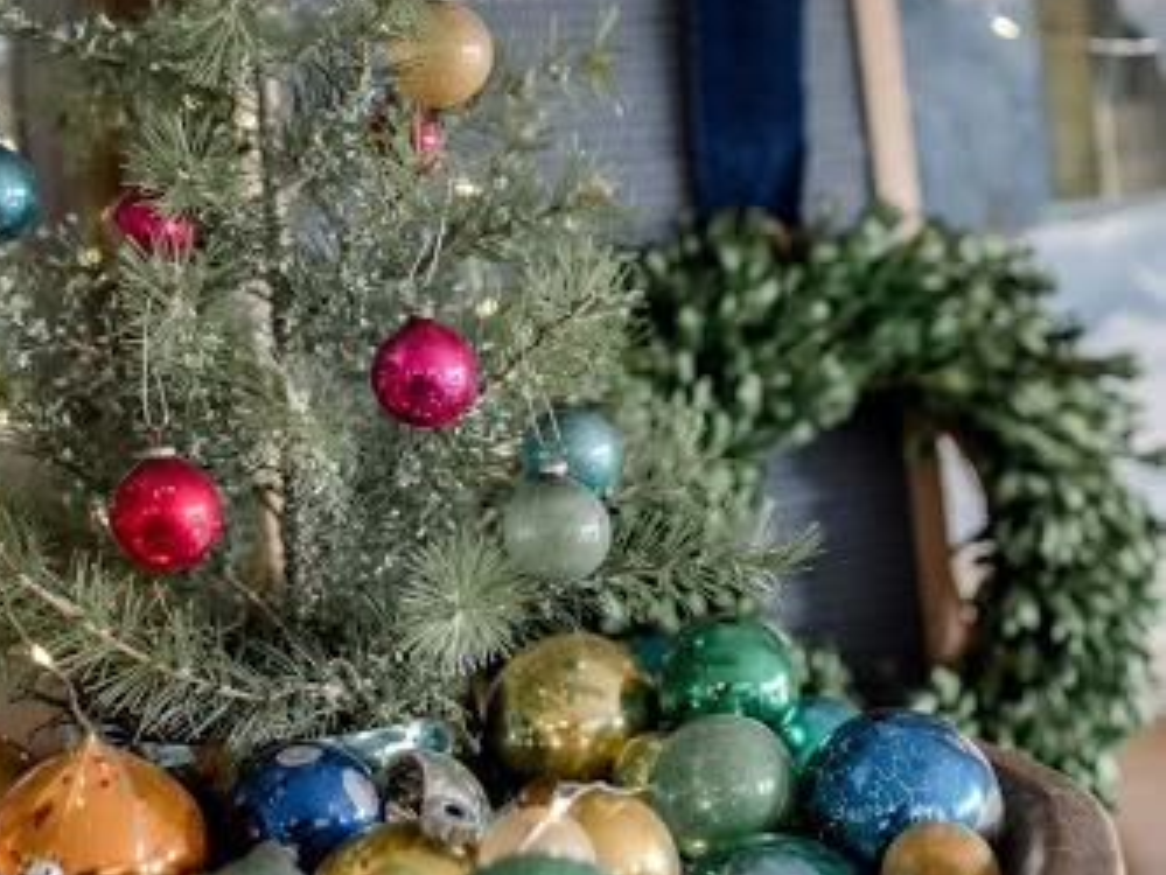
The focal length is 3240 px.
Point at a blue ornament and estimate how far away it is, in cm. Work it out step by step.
Pixel: (898, 782)
Edge pixels: (800, 792), (992, 771)
Span in the image = sqrt((992 - 800)**2 + (792 - 771)**2) = 193 px
Real span ~ 5.9 cm
Depth = focal length * real span / span in the image = 3240 * 5.9 / 193 = 99.0 cm
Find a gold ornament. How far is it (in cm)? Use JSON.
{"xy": [96, 824], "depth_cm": 94.0}
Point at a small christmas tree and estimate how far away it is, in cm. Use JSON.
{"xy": [281, 309], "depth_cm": 107.7}
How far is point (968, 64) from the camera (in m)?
1.60
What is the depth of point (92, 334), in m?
1.13
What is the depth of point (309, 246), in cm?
109.0
